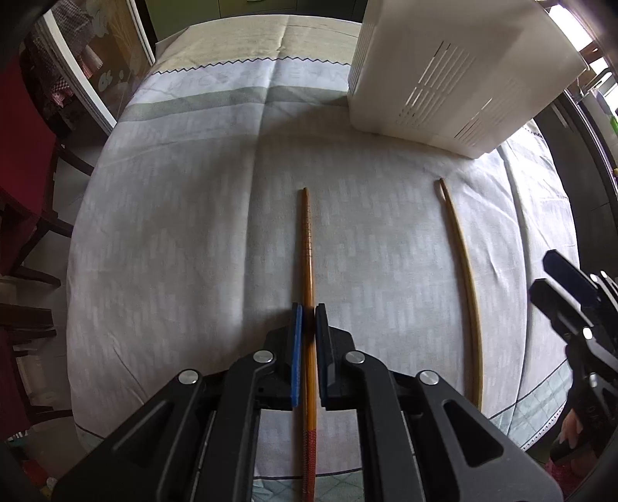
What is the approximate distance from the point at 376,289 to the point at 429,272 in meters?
0.040

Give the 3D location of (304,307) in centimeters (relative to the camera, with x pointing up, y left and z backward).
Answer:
(-2.9, 0.1, -12.6)

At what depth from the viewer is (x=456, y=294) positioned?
14.0cm

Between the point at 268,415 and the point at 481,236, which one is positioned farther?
the point at 481,236

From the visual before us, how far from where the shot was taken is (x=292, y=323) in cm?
10.2

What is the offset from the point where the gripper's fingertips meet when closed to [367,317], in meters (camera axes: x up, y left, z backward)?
(-0.003, -0.036, -0.002)

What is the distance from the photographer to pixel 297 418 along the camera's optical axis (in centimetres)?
11.5

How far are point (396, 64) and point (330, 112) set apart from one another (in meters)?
0.076

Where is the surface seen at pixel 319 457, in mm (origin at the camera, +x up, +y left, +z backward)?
(-130, -8, -110)

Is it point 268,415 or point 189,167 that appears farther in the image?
point 189,167

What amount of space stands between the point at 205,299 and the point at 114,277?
7.3 centimetres

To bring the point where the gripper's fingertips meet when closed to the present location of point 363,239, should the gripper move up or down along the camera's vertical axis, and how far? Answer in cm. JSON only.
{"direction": "up", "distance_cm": 4.3}

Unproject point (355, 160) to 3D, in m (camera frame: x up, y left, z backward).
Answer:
(0.064, -0.034, -0.153)

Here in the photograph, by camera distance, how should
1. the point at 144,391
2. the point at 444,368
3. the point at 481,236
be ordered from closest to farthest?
the point at 144,391
the point at 444,368
the point at 481,236

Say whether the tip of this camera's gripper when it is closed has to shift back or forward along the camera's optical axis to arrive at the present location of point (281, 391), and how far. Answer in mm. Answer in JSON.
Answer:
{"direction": "back", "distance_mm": 62}

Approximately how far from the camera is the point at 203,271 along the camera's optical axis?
0.423 ft

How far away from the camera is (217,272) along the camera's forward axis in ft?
0.425

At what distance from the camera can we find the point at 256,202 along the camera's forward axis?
0.141m

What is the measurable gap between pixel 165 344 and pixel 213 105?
179 mm

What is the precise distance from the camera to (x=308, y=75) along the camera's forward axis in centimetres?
17.1

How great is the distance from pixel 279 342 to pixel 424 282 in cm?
10.1

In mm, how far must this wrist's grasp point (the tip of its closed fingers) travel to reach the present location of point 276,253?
39

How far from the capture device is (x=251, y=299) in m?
0.128

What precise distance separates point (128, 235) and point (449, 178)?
0.796 ft

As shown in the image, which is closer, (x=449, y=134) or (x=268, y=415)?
(x=268, y=415)

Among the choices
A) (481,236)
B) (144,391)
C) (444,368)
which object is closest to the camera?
(144,391)

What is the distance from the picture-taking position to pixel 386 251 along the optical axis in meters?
0.142
